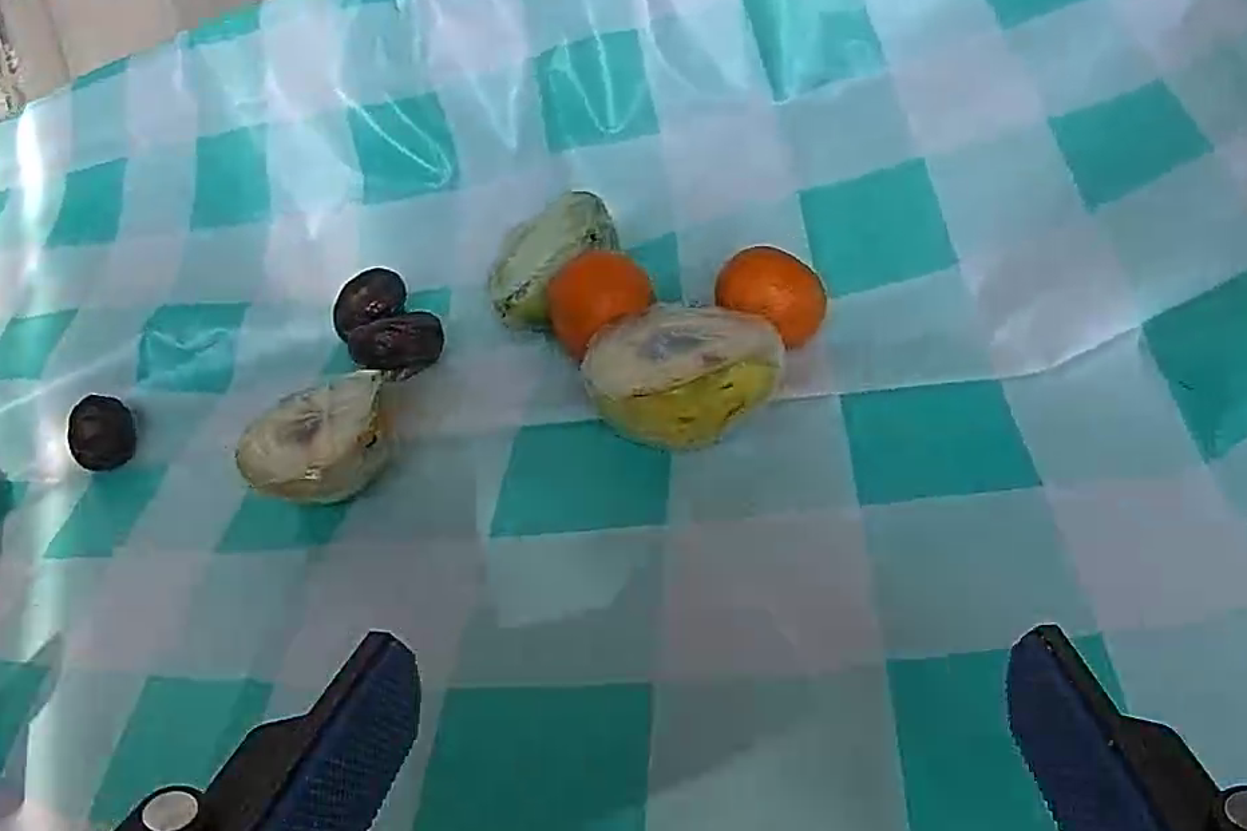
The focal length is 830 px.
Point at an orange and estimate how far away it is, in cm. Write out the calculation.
Position in the image: (775, 287)
Opposite edges: (727, 262), (821, 320)
Apparent span = sqrt((821 - 727)^2 + (320 - 262)^2) = 110 px
Actual span ≈ 3.9 cm
Depth = focal length * actual span / apparent span = 830 * 3.9 / 110 = 29.4 cm
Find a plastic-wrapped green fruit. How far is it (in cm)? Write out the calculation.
Position in the image: (670, 378)
Opposite edges: (580, 372), (777, 384)
Apparent span = sqrt((777 - 580)^2 + (384 - 372)^2) = 197 px
Actual span ≈ 6.2 cm
Depth = focal length * actual span / apparent span = 830 * 6.2 / 197 = 26.1 cm
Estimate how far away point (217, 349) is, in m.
0.353
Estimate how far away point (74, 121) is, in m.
0.378
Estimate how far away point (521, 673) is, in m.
0.201
